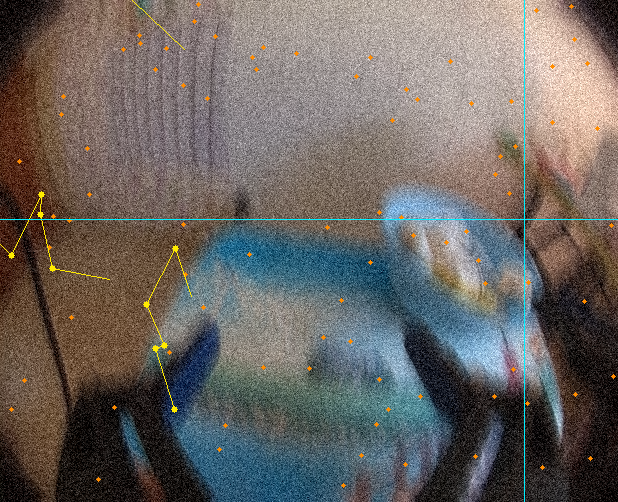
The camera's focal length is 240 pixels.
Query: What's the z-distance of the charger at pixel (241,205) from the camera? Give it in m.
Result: 0.787 m
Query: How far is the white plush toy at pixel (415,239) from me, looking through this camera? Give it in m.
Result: 0.194 m
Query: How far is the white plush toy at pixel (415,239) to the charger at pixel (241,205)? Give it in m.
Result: 0.700 m
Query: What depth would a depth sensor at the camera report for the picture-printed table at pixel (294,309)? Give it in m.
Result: 0.269 m
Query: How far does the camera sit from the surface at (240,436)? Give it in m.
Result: 0.157 m
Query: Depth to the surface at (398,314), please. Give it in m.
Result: 0.275 m
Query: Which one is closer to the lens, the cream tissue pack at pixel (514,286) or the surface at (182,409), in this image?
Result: the surface at (182,409)
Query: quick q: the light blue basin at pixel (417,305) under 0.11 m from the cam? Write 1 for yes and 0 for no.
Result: 0
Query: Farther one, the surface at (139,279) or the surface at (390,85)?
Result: the surface at (139,279)
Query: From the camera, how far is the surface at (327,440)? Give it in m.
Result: 0.163 m
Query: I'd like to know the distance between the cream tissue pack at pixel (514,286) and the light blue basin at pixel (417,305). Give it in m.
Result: 0.117 m
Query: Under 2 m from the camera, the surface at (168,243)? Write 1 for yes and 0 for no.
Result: 1
